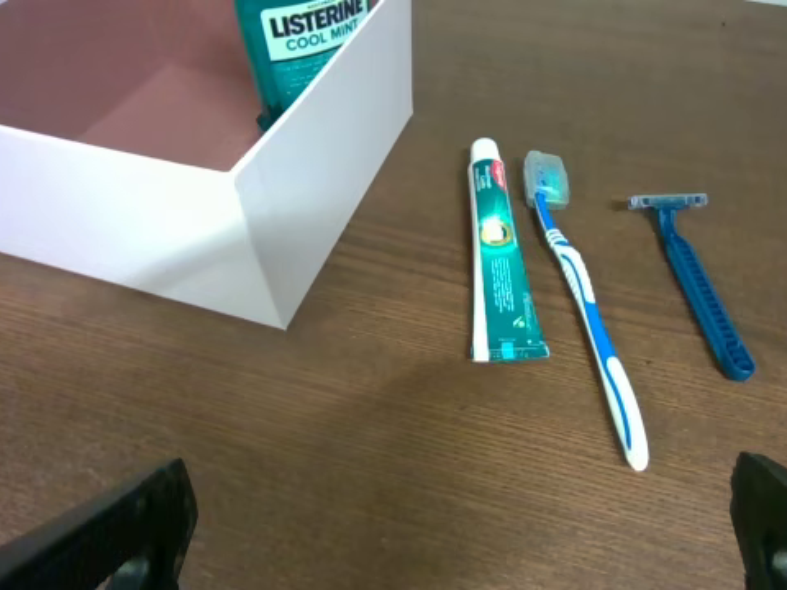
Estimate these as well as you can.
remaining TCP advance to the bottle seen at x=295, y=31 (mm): 213
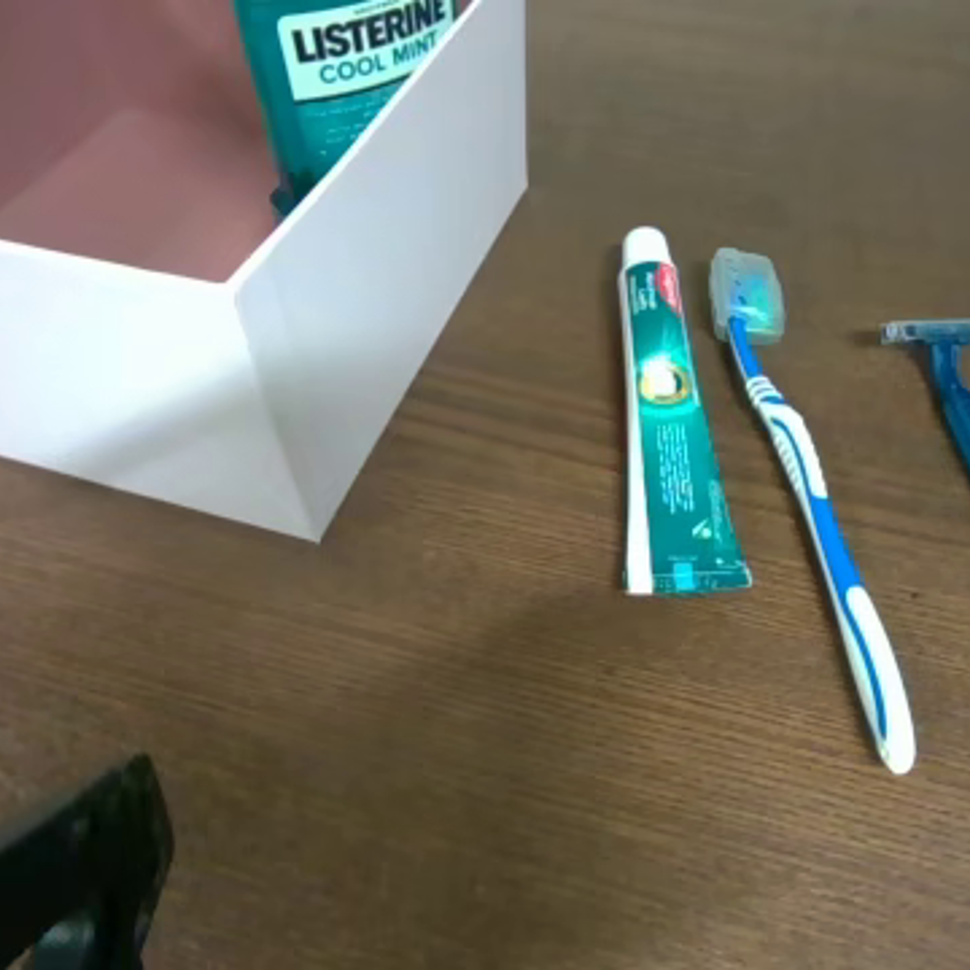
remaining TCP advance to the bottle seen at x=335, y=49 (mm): 213
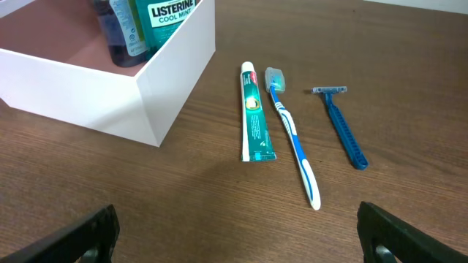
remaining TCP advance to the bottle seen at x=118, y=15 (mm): 225
